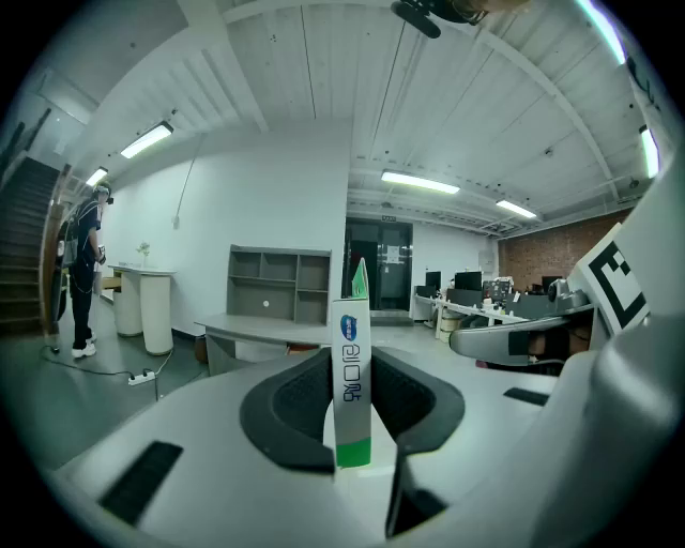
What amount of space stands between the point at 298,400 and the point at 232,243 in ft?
5.341

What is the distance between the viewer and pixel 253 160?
1.346 metres

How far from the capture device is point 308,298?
1.338m

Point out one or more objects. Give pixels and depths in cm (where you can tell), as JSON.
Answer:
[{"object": "box", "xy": [351, 377], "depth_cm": 8.8}, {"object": "grey desk", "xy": [262, 333], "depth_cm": 92.6}, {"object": "person", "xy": [84, 267]}]

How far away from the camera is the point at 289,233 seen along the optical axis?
1347mm

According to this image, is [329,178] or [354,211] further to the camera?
[354,211]

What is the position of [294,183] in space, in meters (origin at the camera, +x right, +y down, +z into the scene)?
(-0.451, -0.821, 1.364)

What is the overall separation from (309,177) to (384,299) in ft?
11.522

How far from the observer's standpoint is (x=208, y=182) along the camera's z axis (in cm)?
130.9

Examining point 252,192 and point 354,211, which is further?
point 354,211

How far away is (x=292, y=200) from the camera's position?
4.454ft

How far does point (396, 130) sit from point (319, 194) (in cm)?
137.5

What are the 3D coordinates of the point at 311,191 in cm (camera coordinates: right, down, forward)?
(-28.6, -73.7, 137.3)

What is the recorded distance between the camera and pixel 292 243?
1.346m

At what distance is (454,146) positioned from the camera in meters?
1.598

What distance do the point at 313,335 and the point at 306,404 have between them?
1.014 meters

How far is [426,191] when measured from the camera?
2.852 m

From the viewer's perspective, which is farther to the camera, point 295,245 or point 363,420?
point 295,245
